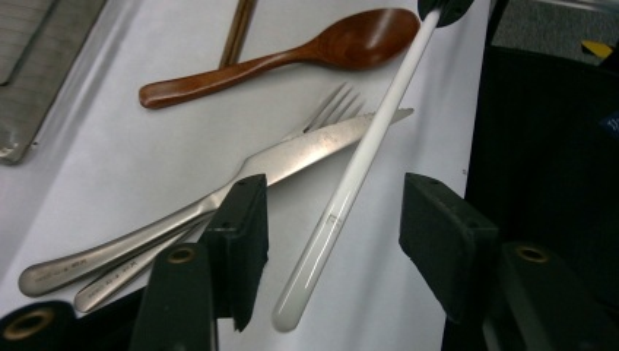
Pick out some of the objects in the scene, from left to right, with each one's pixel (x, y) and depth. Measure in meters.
gray metal tray: [40, 41]; 0.185 m
silver fork: [43, 278]; 0.169 m
brown wooden chopstick: [231, 56]; 0.211 m
silver table knife: [281, 161]; 0.175 m
brown wooden spoon: [370, 38]; 0.198 m

